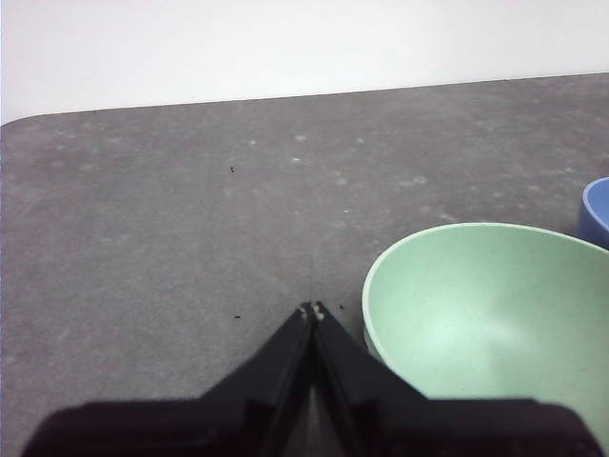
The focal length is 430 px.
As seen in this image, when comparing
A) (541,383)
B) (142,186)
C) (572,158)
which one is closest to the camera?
(541,383)

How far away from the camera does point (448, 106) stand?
69.5 cm

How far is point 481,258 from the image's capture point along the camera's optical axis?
0.264 meters

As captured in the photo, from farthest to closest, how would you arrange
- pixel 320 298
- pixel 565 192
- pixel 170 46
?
pixel 170 46, pixel 565 192, pixel 320 298

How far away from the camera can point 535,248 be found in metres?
0.254

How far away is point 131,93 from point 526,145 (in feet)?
2.010

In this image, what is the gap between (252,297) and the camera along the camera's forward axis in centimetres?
32.6

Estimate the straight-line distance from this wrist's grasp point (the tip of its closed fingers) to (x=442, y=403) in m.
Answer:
0.068

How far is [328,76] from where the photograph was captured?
2.503ft

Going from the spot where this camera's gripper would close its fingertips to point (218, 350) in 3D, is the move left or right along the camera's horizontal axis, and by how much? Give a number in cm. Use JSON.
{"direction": "left", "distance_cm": 6.2}

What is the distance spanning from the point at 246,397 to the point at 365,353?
30 mm

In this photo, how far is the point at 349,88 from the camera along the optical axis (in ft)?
2.557

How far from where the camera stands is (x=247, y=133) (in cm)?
62.2

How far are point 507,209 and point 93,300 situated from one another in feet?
1.232

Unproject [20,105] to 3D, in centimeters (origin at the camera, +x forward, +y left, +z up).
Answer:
(70.8, 47.6, 20.3)

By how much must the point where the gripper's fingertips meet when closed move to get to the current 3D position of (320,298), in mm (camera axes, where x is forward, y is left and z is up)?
(200, -5, -22)

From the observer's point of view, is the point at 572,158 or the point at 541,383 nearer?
the point at 541,383

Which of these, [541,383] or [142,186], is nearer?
[541,383]

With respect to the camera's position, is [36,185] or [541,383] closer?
[541,383]

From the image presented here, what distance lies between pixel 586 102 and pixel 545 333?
592 mm

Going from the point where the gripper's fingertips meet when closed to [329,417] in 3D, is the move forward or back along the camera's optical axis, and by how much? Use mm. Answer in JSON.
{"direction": "back", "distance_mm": 28}

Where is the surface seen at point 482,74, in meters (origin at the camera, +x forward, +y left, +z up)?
(0.804, -0.317, 0.286)

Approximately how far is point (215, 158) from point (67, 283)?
252 mm

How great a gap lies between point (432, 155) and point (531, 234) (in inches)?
11.84

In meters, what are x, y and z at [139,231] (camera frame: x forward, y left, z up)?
(0.407, 0.162, -0.002)

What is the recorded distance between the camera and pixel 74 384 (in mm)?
264

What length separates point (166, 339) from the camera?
0.960 feet
